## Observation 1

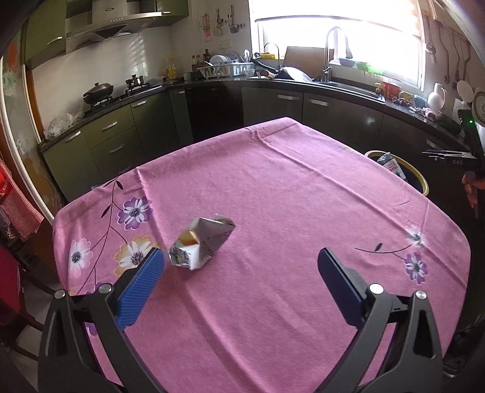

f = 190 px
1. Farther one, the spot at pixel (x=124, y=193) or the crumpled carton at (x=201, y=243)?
The spot at pixel (x=124, y=193)
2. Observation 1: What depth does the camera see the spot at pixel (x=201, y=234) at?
189 millimetres
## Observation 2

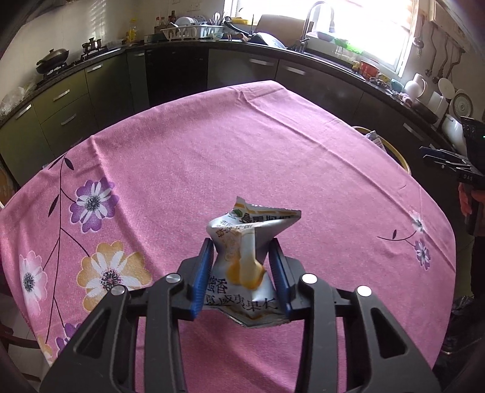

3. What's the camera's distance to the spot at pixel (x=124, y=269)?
121 millimetres
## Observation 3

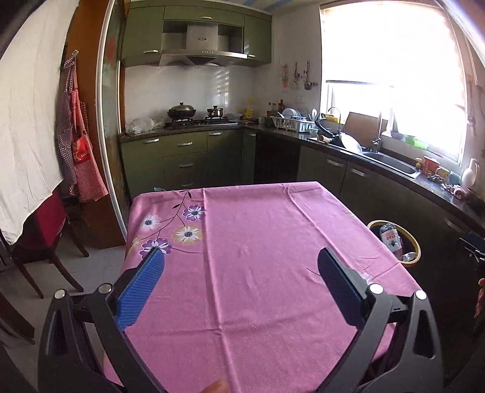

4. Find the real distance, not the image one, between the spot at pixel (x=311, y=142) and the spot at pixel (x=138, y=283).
1274 millimetres
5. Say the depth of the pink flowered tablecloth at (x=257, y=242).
399 millimetres
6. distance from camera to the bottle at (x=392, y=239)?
442 millimetres
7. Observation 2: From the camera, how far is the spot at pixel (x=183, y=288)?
72 millimetres
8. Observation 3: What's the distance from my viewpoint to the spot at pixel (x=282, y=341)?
199 millimetres
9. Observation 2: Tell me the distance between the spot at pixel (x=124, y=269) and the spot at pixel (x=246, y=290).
106 millimetres
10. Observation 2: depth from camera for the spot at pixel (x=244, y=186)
190 millimetres
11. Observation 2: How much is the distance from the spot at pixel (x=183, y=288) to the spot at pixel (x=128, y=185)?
147 millimetres
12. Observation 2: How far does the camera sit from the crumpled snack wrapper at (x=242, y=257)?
86 millimetres
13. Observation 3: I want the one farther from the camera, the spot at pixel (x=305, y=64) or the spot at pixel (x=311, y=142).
The spot at pixel (x=305, y=64)
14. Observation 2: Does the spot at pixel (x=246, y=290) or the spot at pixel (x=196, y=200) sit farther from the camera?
The spot at pixel (x=196, y=200)
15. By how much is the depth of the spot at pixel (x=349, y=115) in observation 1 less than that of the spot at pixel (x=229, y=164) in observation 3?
1370 millimetres
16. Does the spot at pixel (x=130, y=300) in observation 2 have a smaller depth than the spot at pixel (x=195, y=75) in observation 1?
Yes
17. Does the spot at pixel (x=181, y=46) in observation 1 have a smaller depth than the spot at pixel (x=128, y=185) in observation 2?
No
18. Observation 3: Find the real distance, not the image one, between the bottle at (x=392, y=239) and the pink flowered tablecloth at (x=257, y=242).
458 millimetres
